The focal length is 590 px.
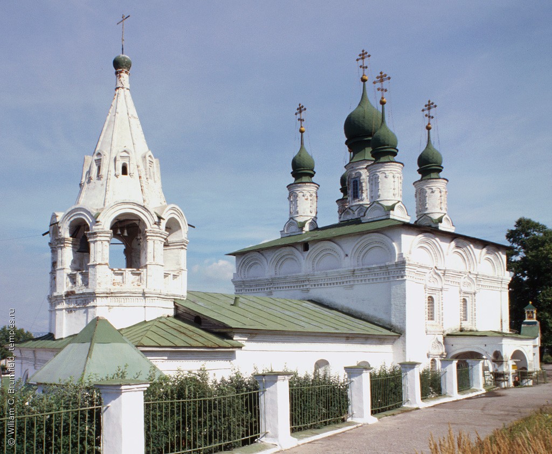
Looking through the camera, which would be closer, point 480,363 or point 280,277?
point 480,363

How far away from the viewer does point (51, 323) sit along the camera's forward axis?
12.5 metres

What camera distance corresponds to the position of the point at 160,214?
40.5 feet

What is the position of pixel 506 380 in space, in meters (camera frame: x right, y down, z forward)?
(6.87, 4.58, 17.56)

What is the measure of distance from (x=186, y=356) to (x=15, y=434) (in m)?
5.16

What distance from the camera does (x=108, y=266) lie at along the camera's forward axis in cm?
1154

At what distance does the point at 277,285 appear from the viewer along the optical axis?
802 inches

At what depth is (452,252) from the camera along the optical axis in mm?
19234

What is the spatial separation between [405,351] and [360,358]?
1911 mm

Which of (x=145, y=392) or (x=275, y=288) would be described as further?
(x=275, y=288)

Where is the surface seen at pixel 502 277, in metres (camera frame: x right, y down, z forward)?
(8.26, 1.84, 21.56)

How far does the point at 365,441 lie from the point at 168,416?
10.4ft

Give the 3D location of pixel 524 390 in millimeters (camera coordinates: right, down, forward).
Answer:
(7081, 4657, 16797)

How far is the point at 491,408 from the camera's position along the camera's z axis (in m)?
12.4

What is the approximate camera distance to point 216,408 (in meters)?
7.65

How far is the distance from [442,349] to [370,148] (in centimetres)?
897

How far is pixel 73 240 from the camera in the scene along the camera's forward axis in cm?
1219

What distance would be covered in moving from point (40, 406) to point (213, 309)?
690 centimetres

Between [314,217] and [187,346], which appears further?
[314,217]

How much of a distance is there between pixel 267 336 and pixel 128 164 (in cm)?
470

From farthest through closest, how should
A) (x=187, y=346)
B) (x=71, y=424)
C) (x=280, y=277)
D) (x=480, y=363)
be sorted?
(x=280, y=277), (x=480, y=363), (x=187, y=346), (x=71, y=424)

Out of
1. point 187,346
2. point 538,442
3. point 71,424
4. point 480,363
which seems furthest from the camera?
point 480,363

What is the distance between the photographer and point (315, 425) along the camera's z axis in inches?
369
